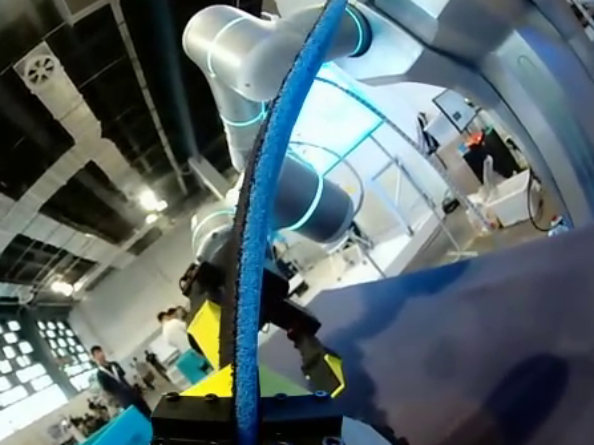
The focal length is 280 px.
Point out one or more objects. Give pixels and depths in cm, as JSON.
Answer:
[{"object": "insole", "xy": [257, 254], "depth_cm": 7.3}]

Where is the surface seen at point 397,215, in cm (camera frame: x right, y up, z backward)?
(117.7, 10.1, -312.9)

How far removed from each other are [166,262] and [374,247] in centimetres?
508.1

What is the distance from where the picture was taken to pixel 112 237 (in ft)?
19.558

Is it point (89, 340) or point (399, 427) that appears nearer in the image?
point (399, 427)

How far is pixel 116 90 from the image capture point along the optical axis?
3.735 meters

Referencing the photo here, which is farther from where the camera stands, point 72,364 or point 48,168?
point 72,364

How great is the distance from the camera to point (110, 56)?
3151 mm

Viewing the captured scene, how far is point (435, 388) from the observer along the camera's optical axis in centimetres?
20.1

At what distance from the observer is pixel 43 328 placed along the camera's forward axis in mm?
4813

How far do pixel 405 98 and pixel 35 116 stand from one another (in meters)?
5.116

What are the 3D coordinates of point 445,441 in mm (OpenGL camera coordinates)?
(119, -149, -137)

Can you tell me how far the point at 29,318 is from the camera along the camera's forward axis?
15.147 feet

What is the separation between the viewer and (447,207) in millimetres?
3112

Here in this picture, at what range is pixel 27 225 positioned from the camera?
3.537 metres

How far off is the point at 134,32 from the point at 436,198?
489.0 centimetres

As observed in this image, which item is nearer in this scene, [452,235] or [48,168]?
[452,235]

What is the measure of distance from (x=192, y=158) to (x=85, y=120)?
3.182 metres
